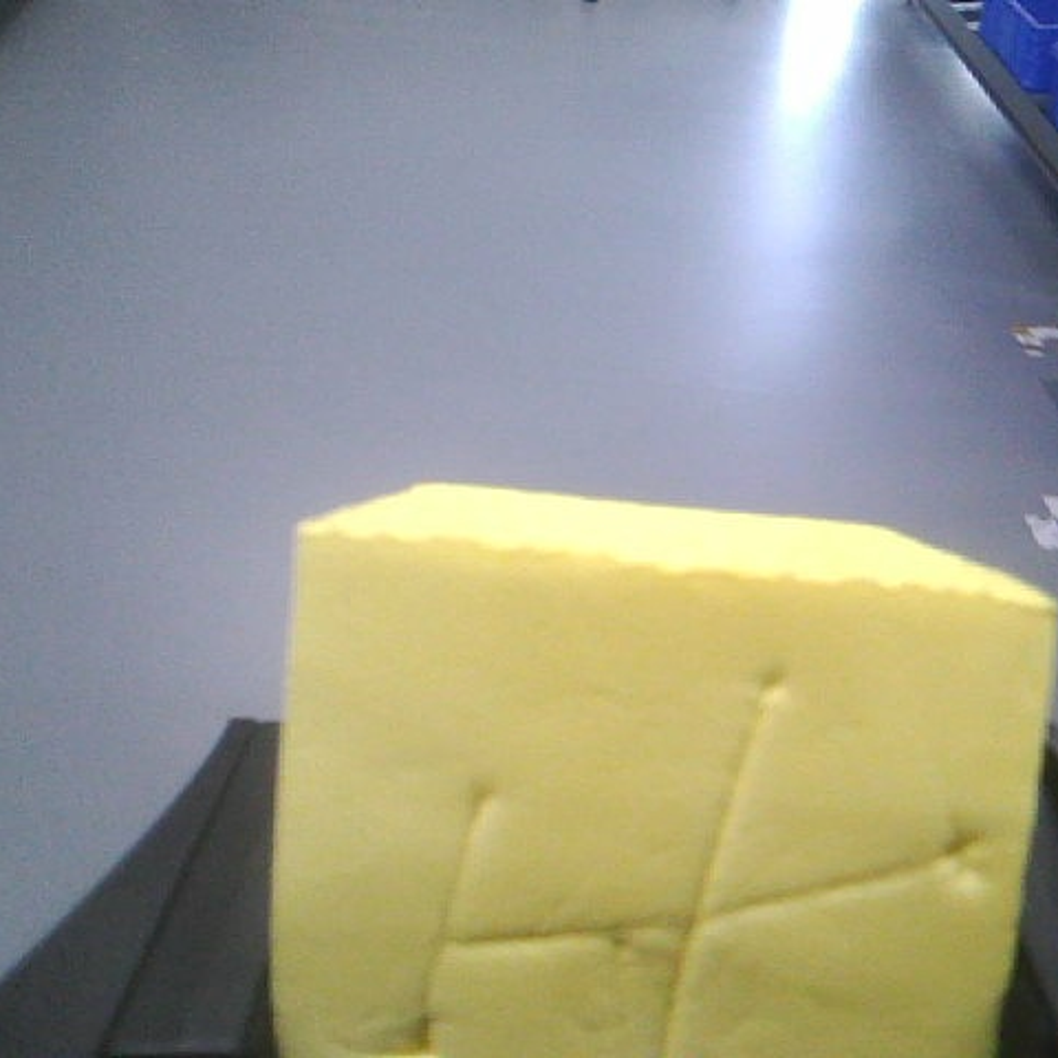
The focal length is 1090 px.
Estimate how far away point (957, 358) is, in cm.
196.1
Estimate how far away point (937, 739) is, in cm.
9.1
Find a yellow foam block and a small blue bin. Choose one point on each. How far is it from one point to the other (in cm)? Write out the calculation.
Yellow foam block: pixel (649, 781), depth ≈ 9.3 cm
Small blue bin: pixel (1021, 31), depth ≈ 244.5 cm
Difference across the image ≈ 135.9 cm
Depth difference = 244.5 − 9.3 = 235.2 cm
Straight-line distance = √(difference across the image² + depth difference²) = √(135.9² + 235.2²) = 271.6 cm
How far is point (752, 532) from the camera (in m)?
0.093
